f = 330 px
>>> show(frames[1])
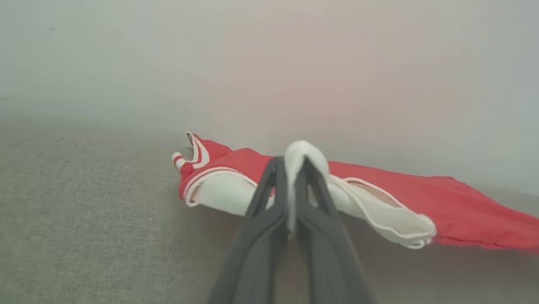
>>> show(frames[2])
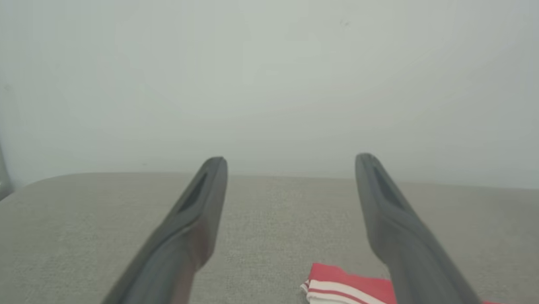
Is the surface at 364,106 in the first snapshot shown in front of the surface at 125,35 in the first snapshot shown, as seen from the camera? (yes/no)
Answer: No
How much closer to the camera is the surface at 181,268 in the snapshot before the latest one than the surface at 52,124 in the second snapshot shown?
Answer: 18 inches
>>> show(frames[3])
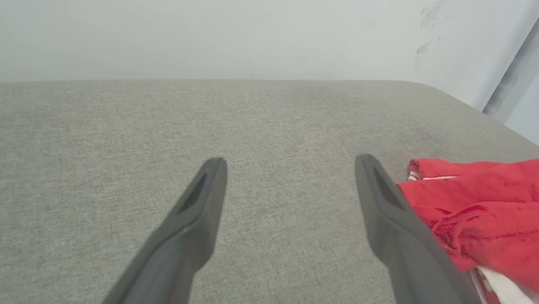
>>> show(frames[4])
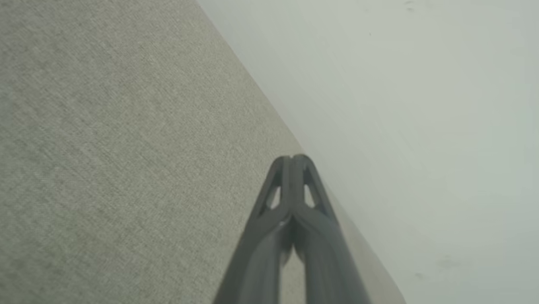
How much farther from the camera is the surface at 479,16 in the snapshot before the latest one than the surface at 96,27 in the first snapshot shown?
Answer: 17 inches
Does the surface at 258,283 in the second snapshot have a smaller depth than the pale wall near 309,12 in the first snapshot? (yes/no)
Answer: Yes
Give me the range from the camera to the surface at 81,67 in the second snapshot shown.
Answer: ~25 inches
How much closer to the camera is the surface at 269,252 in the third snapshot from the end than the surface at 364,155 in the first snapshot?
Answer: 9 inches
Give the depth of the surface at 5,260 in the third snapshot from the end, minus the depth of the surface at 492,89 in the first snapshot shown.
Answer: -7 inches
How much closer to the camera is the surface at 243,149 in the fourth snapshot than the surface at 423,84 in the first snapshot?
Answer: 8 inches
